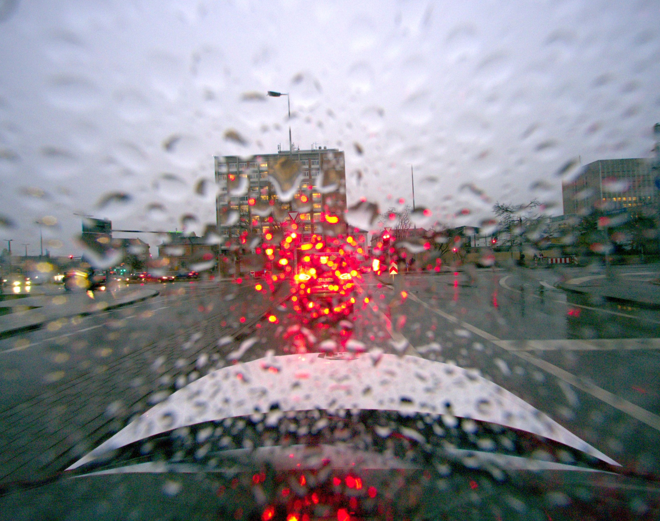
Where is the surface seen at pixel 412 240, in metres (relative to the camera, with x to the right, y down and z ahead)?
(4.75, -1.12, 14.99)

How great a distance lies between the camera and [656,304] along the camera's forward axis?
23.2ft

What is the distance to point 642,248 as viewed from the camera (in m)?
7.87

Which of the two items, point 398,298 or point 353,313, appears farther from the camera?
point 398,298

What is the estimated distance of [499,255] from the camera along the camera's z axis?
56995 mm

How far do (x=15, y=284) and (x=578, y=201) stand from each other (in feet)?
244

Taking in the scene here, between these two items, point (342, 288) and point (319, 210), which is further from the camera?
point (319, 210)

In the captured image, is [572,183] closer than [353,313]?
No

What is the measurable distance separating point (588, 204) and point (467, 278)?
7.96 meters

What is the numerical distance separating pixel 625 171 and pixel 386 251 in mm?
9921

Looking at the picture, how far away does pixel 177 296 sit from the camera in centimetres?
5612

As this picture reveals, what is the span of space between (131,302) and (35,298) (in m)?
11.8

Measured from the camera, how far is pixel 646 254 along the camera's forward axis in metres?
7.89

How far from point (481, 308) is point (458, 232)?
110 feet

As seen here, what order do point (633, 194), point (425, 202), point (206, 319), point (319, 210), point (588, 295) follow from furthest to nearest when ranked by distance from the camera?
point (319, 210)
point (425, 202)
point (588, 295)
point (633, 194)
point (206, 319)

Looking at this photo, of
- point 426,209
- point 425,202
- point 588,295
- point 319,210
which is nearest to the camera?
point 588,295

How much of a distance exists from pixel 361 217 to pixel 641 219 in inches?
525

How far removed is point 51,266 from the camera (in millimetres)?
55654

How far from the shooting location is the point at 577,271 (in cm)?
2450

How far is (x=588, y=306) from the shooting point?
7.33 meters

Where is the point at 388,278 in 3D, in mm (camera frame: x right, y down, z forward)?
(3366, 1194, 15300)

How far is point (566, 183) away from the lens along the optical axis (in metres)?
8.89

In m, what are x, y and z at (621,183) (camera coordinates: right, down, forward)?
(9.44, -2.46, 8.11)
